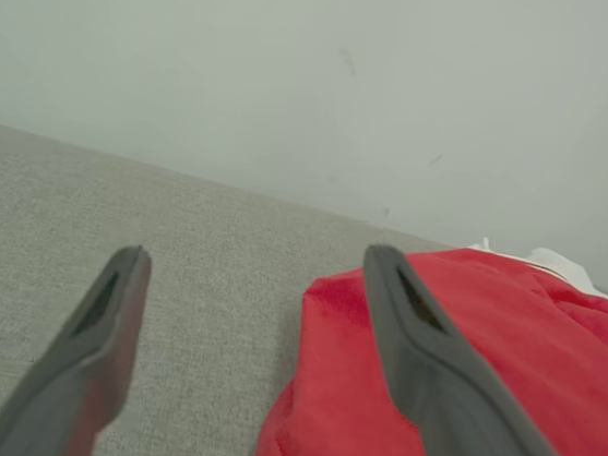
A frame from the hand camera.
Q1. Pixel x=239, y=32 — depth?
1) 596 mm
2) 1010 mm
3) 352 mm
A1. 1

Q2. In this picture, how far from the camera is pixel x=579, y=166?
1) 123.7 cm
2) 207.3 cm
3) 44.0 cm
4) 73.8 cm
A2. 4

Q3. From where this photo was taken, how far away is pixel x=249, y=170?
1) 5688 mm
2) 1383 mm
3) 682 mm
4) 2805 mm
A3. 3

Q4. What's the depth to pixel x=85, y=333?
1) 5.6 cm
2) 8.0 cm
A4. 2

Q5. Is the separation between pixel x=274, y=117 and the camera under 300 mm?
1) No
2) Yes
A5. 1

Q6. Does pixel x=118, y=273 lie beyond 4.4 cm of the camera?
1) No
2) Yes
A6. 2

